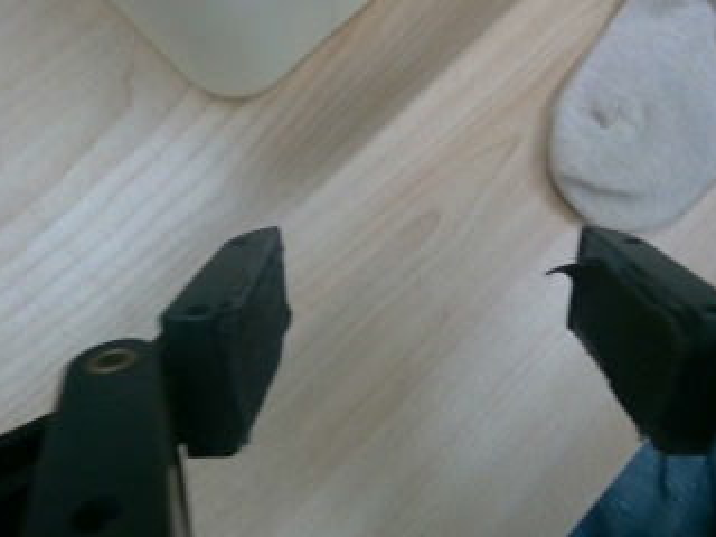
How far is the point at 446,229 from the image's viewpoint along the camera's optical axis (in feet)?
0.654

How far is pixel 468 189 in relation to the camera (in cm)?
20.2

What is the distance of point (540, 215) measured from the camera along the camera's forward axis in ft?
0.658

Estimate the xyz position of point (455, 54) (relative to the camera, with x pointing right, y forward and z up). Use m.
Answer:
(0.043, 0.210, 0.094)

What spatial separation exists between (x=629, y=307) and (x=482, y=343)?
0.114 metres

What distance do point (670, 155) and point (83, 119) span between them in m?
0.249

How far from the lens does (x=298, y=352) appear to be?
19.2cm

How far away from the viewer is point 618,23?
213mm

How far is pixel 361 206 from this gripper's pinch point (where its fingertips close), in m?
0.095

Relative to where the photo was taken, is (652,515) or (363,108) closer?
(363,108)

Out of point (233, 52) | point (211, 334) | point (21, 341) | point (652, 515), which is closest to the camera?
point (211, 334)

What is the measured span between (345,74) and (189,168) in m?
0.076

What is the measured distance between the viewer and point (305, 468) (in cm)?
18.5

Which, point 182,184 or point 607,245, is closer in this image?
point 607,245

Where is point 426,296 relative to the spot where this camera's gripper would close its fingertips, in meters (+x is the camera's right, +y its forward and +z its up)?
(0.010, 0.085, -0.009)

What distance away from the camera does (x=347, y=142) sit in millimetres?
204

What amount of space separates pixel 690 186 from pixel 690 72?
55 mm

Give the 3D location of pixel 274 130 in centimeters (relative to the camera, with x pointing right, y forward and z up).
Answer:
(-3.4, 20.4, 5.7)

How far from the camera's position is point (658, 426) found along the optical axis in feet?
0.238

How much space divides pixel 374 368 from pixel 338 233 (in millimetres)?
56

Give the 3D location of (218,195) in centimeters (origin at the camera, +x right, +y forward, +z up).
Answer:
(-5.6, 20.0, 2.9)

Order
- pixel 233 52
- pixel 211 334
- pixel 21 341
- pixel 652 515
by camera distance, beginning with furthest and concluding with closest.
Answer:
pixel 652 515 > pixel 21 341 > pixel 233 52 > pixel 211 334

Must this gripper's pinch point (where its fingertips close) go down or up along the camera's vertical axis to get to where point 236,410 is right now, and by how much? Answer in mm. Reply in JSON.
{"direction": "down", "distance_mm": 20}

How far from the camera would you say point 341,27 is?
21.0cm

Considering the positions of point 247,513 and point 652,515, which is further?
point 652,515

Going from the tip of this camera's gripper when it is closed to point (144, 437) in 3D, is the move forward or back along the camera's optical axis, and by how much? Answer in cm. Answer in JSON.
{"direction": "back", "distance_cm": 5.2}

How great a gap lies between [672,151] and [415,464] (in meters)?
0.175
